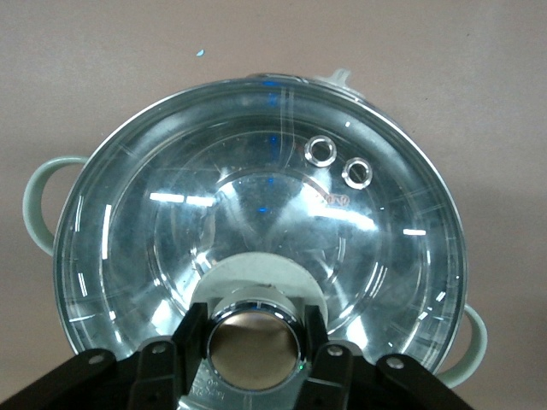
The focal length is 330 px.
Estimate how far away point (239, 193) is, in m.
0.214
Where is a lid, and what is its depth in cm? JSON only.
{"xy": [256, 196], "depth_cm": 21.4}
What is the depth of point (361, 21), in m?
0.286
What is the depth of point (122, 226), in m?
0.204
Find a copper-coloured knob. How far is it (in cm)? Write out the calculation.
Location: (255, 348)
Opposite edges: (215, 369), (291, 331)
Apparent span = sqrt((291 - 215)^2 + (369 - 331)^2) = 85 px
Actual span ≈ 3.6 cm
Distance = focal length * actual span / apparent span = 330 * 3.6 / 85 = 14.0 cm
